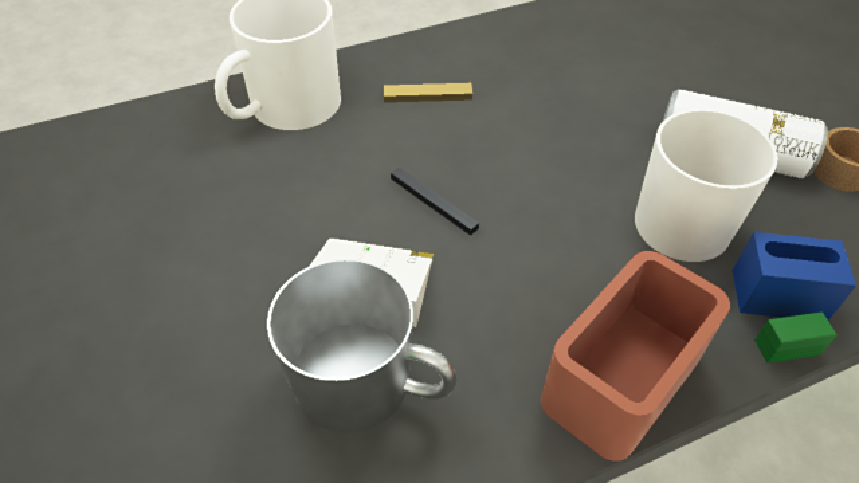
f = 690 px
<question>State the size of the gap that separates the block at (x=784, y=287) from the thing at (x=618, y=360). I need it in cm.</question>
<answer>5.2</answer>
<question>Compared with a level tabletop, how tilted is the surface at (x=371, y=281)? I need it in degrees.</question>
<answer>88</answer>
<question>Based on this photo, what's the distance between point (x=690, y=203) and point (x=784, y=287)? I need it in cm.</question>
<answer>9.1</answer>
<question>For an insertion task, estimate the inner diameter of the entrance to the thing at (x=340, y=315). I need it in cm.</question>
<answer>8.9</answer>
